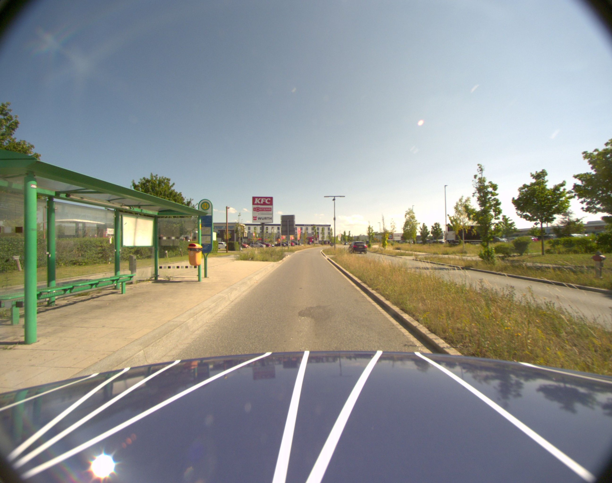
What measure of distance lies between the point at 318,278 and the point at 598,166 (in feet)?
51.3

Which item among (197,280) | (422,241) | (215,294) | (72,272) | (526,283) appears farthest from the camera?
(422,241)

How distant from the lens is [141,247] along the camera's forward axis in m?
6.78

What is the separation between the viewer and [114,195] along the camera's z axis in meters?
3.89

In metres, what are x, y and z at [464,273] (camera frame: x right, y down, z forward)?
(8.12, 1.55, 11.09)

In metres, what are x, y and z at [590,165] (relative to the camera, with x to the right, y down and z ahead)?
(15.80, -4.39, 11.98)

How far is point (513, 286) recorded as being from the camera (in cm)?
797

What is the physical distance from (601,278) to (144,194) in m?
24.9

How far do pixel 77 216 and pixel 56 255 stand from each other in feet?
26.6

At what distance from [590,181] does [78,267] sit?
2702 centimetres

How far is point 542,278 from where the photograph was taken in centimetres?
887

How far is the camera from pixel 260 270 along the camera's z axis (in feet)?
37.8

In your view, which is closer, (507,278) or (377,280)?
(377,280)

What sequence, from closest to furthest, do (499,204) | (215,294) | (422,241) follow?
(215,294), (499,204), (422,241)

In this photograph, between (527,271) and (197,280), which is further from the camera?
(527,271)

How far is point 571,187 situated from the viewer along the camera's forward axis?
13.0 metres

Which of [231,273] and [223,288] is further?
[231,273]

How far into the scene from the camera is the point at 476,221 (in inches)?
502

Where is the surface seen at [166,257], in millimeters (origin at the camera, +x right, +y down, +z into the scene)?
(-10803, 1027, 16459)

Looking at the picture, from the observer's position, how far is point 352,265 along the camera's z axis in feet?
37.9

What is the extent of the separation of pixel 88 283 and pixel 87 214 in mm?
3715

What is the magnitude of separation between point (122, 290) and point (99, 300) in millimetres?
1036

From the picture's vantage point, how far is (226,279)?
858cm
